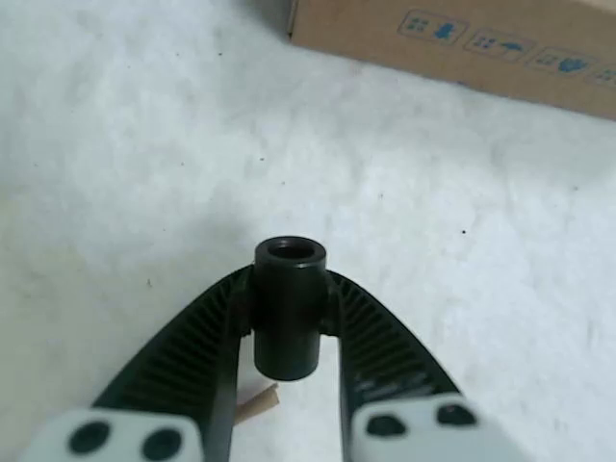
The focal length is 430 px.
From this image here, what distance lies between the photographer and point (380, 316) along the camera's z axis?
106 mm

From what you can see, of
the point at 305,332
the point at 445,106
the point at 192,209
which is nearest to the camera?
the point at 305,332

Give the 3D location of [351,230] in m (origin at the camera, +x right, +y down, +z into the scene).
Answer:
(0.011, 0.000, 0.148)

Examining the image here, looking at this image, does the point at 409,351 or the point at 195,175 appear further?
the point at 195,175

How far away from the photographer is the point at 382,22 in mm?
133

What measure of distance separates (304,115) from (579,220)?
0.357ft

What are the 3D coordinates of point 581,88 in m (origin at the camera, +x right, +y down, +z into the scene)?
(0.091, -0.050, 0.151)

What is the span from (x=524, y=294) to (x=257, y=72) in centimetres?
12.1

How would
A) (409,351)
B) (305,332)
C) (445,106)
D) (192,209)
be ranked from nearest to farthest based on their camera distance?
(409,351) < (305,332) < (192,209) < (445,106)

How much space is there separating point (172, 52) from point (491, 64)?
0.351 ft

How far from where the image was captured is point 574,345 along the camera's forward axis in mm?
153

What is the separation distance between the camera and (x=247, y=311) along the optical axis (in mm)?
116

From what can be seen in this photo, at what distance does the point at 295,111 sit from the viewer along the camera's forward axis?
151mm

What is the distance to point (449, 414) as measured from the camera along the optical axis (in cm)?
7.7

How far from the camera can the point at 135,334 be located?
0.131m

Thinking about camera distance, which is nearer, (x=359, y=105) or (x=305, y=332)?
(x=305, y=332)

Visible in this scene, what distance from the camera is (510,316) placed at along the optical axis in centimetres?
15.1

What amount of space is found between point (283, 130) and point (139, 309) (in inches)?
2.92

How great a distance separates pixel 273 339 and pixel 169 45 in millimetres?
104

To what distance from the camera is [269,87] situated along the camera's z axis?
151 millimetres

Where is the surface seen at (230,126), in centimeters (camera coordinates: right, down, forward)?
(-3.0, -3.5, 14.6)

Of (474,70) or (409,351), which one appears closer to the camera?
(409,351)

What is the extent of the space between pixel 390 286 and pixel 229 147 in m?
0.071
